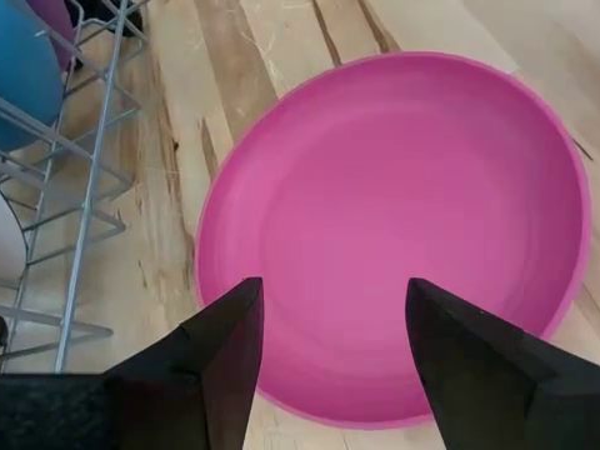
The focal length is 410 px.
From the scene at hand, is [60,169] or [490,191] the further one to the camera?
[60,169]

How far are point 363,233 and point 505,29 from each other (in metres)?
0.144

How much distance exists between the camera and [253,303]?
89mm

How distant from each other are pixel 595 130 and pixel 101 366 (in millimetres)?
321

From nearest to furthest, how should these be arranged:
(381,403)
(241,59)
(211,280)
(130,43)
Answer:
(381,403), (211,280), (241,59), (130,43)

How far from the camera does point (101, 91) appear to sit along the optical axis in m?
0.415

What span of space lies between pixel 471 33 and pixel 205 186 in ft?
0.655

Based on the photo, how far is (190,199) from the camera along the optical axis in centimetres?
29.7

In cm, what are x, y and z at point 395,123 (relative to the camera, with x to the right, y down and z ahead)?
(5.4, -5.8, 23.4)

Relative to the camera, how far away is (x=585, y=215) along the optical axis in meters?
0.155

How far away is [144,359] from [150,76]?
38.3 centimetres

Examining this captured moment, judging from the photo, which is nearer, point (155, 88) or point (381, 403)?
point (381, 403)

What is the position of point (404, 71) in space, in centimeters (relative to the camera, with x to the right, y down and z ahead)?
(5.8, -8.5, 22.7)

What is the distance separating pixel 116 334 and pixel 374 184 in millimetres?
203

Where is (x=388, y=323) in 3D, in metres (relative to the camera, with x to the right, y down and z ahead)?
(0.043, 0.049, 0.201)

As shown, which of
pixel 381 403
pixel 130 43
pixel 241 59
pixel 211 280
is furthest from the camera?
pixel 130 43

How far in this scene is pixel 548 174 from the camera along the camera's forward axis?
0.176 meters

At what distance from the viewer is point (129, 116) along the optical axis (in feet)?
1.237

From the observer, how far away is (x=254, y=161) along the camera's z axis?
257mm

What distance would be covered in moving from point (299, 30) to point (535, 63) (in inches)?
6.75

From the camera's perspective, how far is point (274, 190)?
25.8cm

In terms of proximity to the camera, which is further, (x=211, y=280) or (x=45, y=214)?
(x=45, y=214)

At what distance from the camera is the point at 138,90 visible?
38.9 cm
